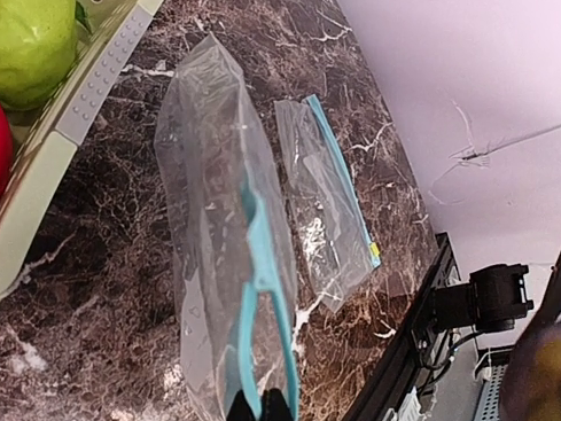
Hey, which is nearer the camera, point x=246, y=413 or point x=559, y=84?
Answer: Point x=246, y=413 is the nearer one.
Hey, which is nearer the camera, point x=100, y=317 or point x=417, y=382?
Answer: Point x=100, y=317 is the nearer one.
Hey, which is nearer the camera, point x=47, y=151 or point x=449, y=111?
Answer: Point x=47, y=151 is the nearer one.
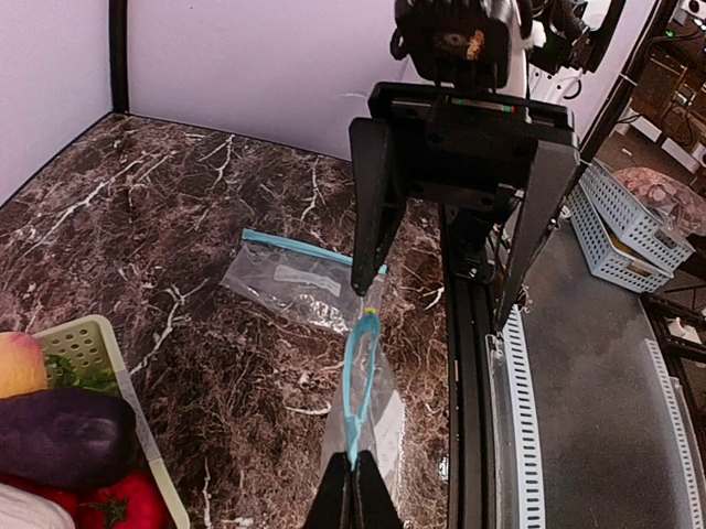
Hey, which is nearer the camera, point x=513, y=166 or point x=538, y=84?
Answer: Point x=513, y=166 is the nearer one.
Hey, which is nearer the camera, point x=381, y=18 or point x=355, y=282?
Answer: Point x=355, y=282 is the nearer one.
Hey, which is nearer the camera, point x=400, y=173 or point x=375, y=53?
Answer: Point x=400, y=173 is the nearer one.
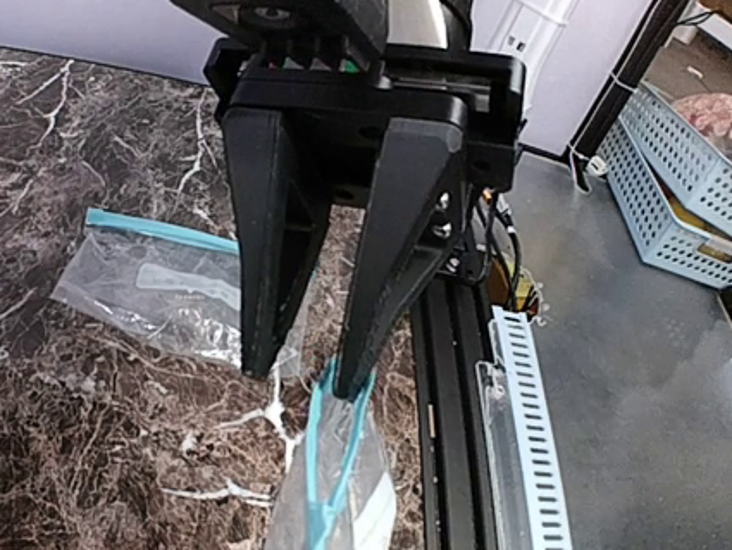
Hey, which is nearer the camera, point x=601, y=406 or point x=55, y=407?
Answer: Point x=55, y=407 is the nearer one.
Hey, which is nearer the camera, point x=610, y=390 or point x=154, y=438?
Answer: Point x=154, y=438 is the nearer one.
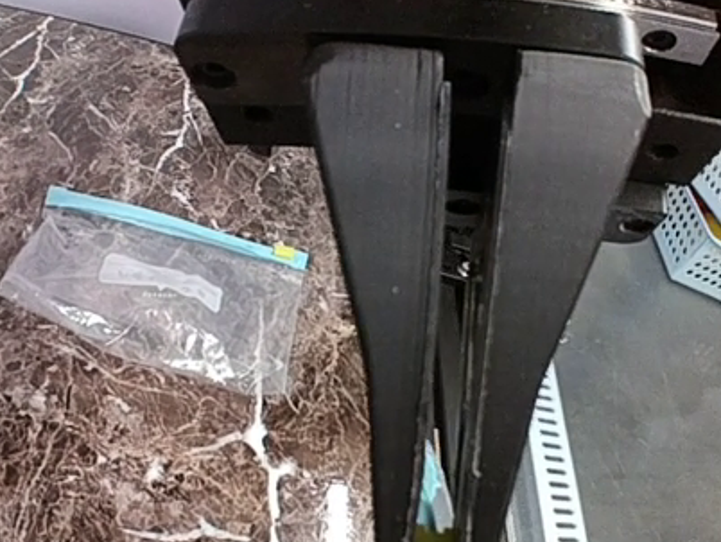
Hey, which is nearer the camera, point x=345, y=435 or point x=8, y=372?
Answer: Point x=8, y=372 is the nearer one.
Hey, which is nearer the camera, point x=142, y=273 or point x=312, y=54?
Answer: Point x=312, y=54 is the nearer one.
